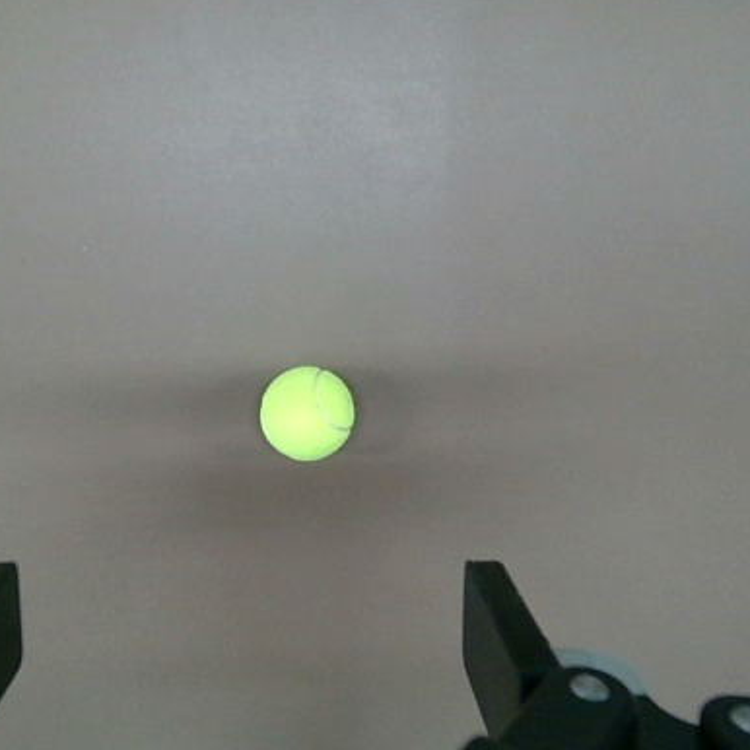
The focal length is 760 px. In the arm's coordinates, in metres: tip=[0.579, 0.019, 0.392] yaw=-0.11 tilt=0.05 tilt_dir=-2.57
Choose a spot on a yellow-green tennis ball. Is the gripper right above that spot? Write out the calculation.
Yellow-green tennis ball: pixel (309, 405)
Going straight down, the gripper lands at: (297, 314)
Error right in the image ≈ 0.009 m
Error up in the image ≈ -0.050 m
Image right, in the arm's axes = (cos(yaw), sin(yaw)) = (cos(-0.11), sin(-0.11)) = (0.994, -0.110)
Image up, in the arm's axes = (-sin(yaw), cos(yaw)) = (0.110, 0.994)
Move = error right × image right + error up × image up = 0.009 × (0.994, -0.110) + (-0.050) × (0.110, 0.994) = (0.003, -0.051) m
Target = tip + move = (0.579, 0.019) + (0.003, -0.051) = (0.582, -0.032) m
Length of the move = √(0.003² + (-0.051)²) = 0.051 m
Lined up (within 0.02 m)? 0.051 ≥ 0.02, so no
